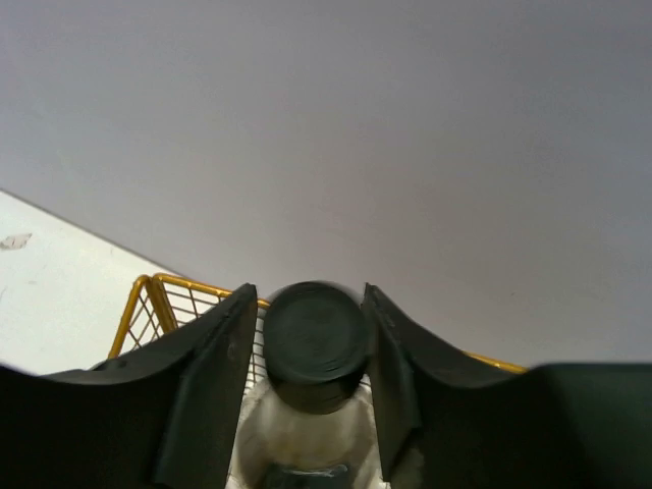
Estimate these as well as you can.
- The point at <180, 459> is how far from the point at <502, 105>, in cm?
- 19.3 centimetres.
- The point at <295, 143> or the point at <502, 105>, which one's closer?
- The point at <502, 105>.
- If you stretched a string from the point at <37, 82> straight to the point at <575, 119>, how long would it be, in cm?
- 39.5 centimetres.
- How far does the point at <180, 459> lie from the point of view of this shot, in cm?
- 7.5 centimetres.
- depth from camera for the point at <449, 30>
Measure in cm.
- 17.7 centimetres.
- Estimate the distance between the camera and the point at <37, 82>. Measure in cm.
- 33.1 centimetres.
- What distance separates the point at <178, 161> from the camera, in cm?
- 32.0 centimetres.
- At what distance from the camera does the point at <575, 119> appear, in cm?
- 17.9 centimetres.
